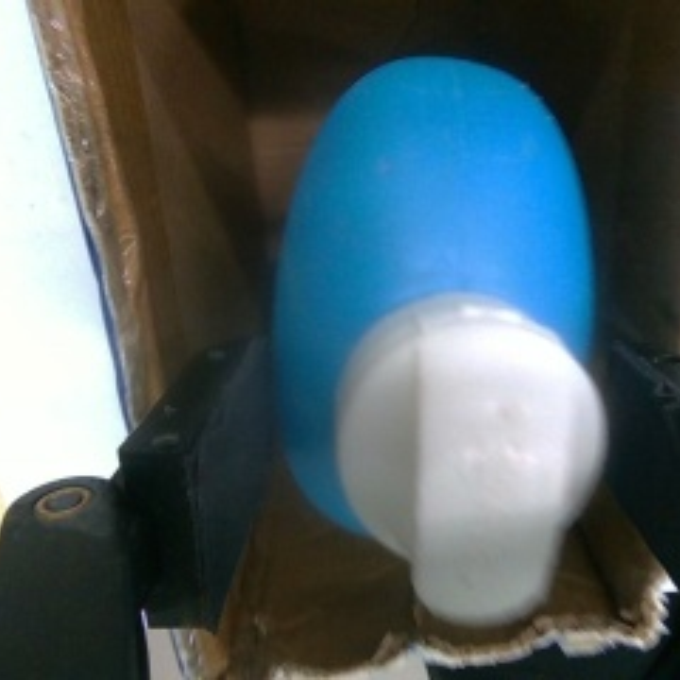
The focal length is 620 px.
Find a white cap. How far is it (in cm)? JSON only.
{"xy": [471, 434], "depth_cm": 5.7}
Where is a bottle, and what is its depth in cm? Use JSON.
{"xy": [443, 409], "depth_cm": 5.7}
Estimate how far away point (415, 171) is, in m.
0.074
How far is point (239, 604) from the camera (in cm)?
11.7
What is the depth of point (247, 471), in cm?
8.5
